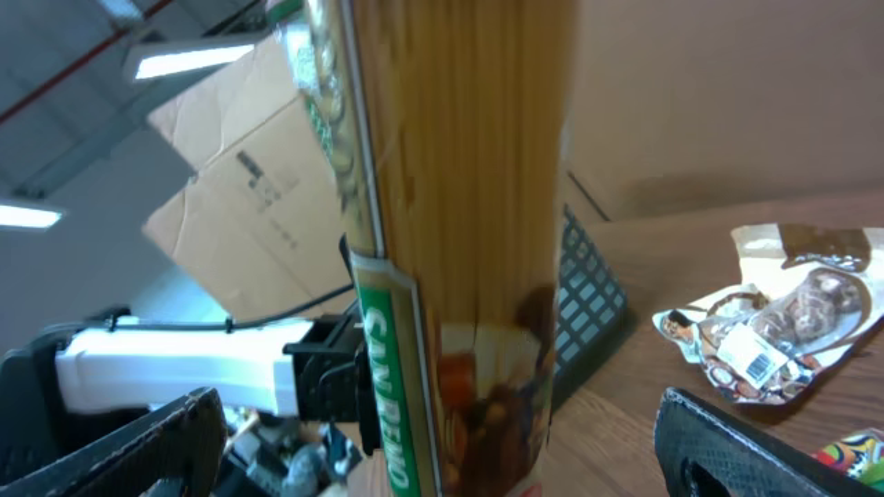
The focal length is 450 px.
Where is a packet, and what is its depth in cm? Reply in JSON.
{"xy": [768, 330], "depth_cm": 41.5}
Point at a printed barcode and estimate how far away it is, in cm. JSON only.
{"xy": [756, 370], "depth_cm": 39.9}
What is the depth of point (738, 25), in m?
0.495
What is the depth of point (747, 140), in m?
0.586
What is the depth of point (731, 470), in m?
0.072
